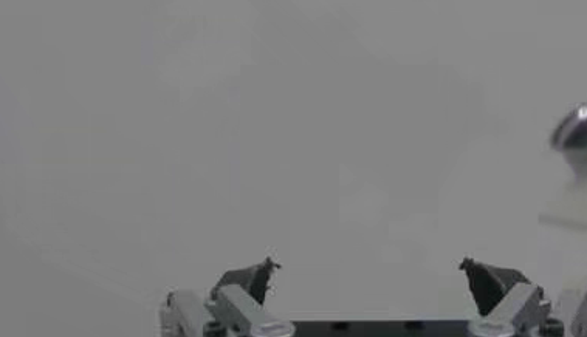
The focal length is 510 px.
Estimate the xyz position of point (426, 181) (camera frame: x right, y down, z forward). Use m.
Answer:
(0.161, 0.016, 0.605)

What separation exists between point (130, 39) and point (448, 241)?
44.4 cm

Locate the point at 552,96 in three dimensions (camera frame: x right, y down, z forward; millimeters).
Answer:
(315, -87, 591)

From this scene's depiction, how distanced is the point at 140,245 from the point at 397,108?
0.342 meters

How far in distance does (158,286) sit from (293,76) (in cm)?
29.2

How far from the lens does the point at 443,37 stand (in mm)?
592

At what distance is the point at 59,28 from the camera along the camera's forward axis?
596 millimetres

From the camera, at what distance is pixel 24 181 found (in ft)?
2.001

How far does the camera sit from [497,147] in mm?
599

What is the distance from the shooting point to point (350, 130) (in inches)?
23.73

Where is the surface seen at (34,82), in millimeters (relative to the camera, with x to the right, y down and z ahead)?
(-291, -98, 601)

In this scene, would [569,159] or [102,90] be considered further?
[102,90]

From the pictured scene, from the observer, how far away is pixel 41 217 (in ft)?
2.010

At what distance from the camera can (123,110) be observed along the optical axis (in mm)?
604

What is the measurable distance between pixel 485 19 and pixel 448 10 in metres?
0.047

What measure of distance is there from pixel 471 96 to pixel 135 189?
0.412m

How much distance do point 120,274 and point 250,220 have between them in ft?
0.534

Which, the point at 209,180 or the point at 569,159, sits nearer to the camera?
the point at 569,159

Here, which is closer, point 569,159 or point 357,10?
point 569,159

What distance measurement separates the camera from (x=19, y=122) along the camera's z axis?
0.605 metres

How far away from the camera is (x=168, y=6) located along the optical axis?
0.595 metres
